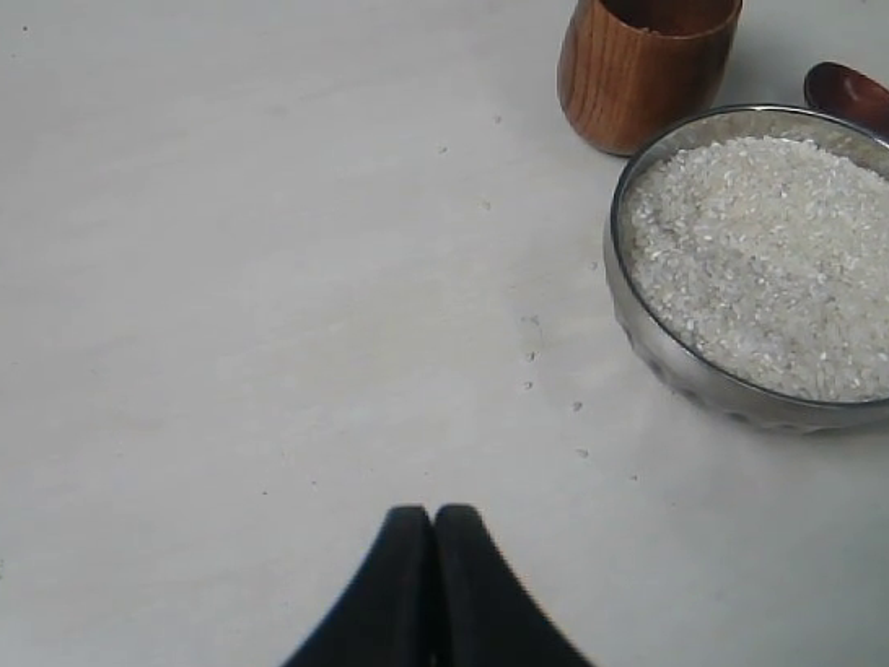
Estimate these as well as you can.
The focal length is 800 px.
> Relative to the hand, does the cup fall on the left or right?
Right
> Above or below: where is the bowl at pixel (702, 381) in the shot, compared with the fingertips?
Above
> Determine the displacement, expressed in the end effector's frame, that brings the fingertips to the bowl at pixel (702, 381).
9.8 centimeters right, 3.7 centimeters down, 16.3 centimeters forward
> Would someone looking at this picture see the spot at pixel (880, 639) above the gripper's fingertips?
No
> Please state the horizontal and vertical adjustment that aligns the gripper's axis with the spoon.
22.1 centimeters right, 5.2 centimeters up
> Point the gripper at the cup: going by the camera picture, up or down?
Up
